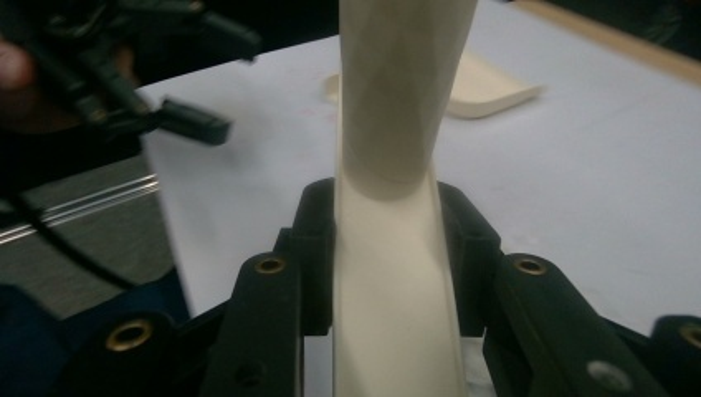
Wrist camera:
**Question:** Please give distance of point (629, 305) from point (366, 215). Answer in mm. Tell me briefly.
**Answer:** Point (366, 215) lies at a distance from point (629, 305) of about 202 mm.

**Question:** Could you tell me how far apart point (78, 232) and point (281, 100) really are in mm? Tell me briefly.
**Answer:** The real-world distance between point (78, 232) and point (281, 100) is approximately 1039 mm.

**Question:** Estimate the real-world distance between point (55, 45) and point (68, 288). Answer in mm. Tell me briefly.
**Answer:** The 3D distance between point (55, 45) and point (68, 288) comes to 1006 mm.

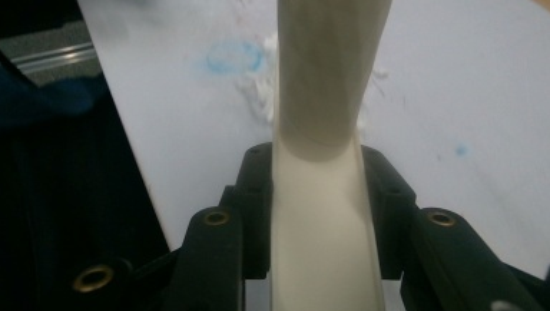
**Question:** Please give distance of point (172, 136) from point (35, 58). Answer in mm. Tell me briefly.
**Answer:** Point (35, 58) lies at a distance from point (172, 136) of about 1243 mm.

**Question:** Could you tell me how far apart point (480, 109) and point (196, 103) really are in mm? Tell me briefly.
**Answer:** The real-world distance between point (480, 109) and point (196, 103) is approximately 248 mm.

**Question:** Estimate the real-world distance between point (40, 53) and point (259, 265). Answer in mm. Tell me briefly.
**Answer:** The 3D distance between point (40, 53) and point (259, 265) comes to 1422 mm.

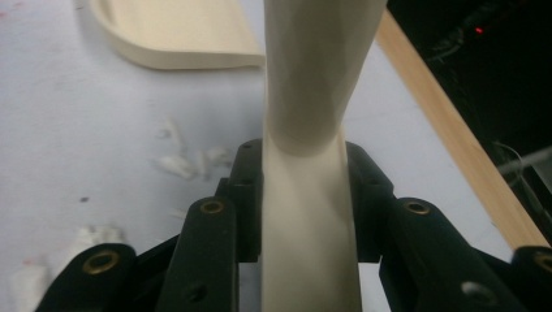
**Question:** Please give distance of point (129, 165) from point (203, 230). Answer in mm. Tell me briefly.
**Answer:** Point (203, 230) lies at a distance from point (129, 165) of about 97 mm.

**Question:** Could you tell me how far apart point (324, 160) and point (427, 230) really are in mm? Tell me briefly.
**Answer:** The real-world distance between point (324, 160) and point (427, 230) is approximately 39 mm.

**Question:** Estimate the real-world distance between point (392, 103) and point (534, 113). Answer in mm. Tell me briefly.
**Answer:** The 3D distance between point (392, 103) and point (534, 113) comes to 1290 mm.

